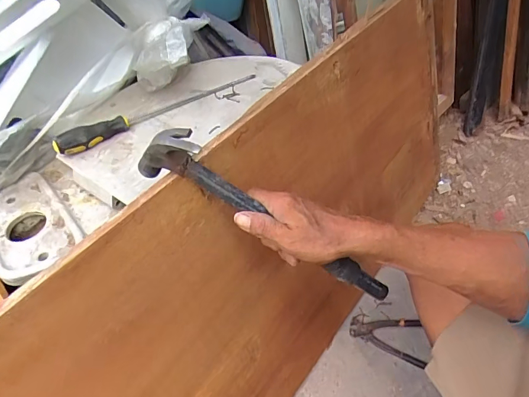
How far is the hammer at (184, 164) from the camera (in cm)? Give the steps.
Edges: (141, 158), (388, 289)
Physical size across the line of sight ≈ 31.9 cm
Size in pixels = sqrt((388 - 141)^2 + (289 - 158)^2) = 280 px
Focal length ≈ 390 px
Distance from the camera = focal length * physical size / size in pixels = 390 * 31.9 / 280 = 44.4 cm
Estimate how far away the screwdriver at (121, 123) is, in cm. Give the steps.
Edges: (55, 152), (252, 75)
Physical size across the line of sight ≈ 33.5 cm
Size in pixels = sqrt((252 - 55)^2 + (152 - 75)^2) = 212 px
Distance from the camera = focal length * physical size / size in pixels = 390 * 33.5 / 212 = 61.6 cm
